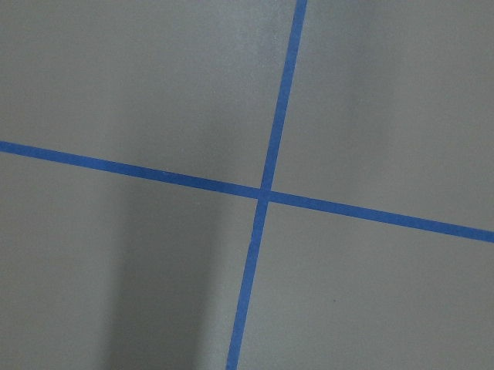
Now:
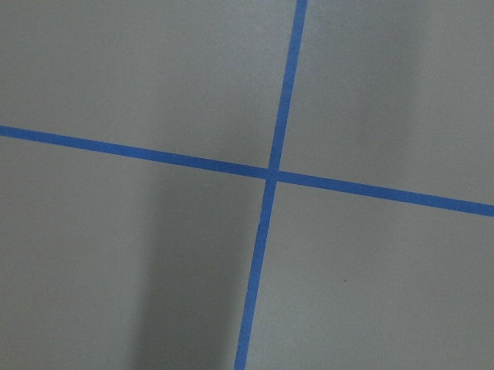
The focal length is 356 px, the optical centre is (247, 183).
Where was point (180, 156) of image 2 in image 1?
[171, 174]
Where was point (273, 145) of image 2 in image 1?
[266, 165]
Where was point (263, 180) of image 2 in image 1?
[255, 200]
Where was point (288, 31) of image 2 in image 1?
[283, 51]
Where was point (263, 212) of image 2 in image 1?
[255, 231]
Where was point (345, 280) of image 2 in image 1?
[334, 300]
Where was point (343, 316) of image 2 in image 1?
[331, 335]
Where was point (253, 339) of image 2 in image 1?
[242, 358]
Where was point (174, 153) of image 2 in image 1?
[165, 171]
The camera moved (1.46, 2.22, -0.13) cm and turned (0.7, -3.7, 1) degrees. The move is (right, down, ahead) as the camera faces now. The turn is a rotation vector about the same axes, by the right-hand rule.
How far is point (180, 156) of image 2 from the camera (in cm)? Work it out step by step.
In image 1: (171, 174)
Lens distortion: small
Corrected for the turn = (171, 174) rotated by (-0.7, 3.7, -1) degrees = (195, 180)
Shift in y = 180 - 156 = 24 px
Pixels from centre = 180 - 183 = -3 px
Depth = (focal length * move down - pixels from centre * move ahead) / shift = (356 * 2.22 - (-3) * (-0.13)) / 24 = (790.32 - 0.39) / 24 = 789.93 / 24 = 32.9 cm
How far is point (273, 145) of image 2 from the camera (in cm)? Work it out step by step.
In image 1: (266, 165)
Lens distortion: small
Corrected for the turn = (266, 165) rotated by (-0.7, 3.7, -1) degrees = (289, 169)
Shift in y = 169 - 145 = 24 px
Pixels from centre = 169 - 183 = -14 px
Depth = (focal length * move down - pixels from centre * move ahead) / shift = (356 * 2.22 - (-14) * (-0.13)) / 24 = (790.32 - 1.82) / 24 = 788.5 / 24 = 32.9 cm
